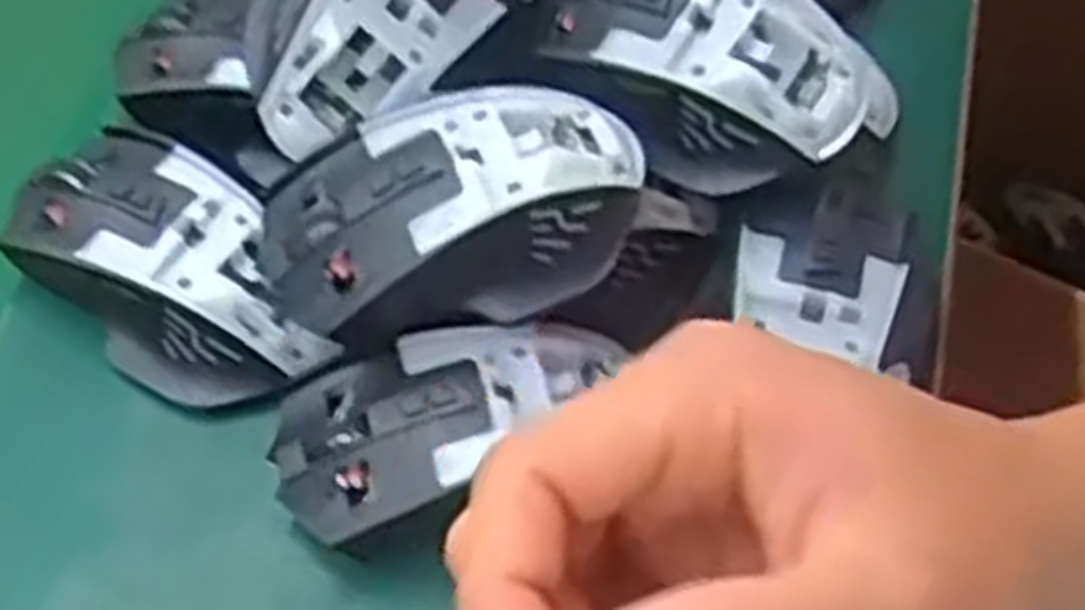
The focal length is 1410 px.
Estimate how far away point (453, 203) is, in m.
0.399
